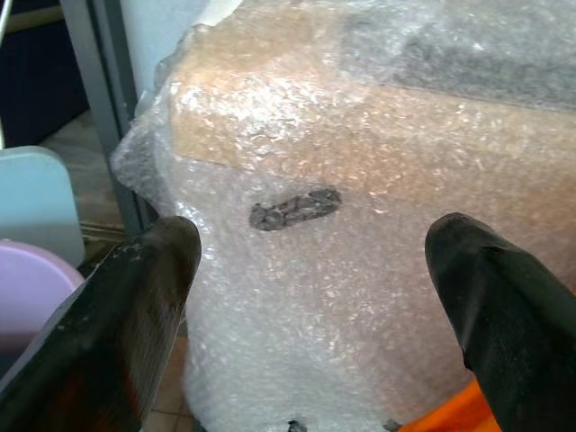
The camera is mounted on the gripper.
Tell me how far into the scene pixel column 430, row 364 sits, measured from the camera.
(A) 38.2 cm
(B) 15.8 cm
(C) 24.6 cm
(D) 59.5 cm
C
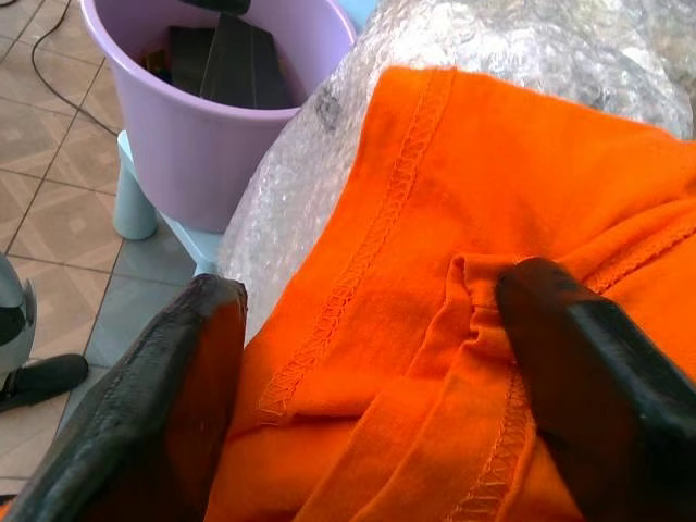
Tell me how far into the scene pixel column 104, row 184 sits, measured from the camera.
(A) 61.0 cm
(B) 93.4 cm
B
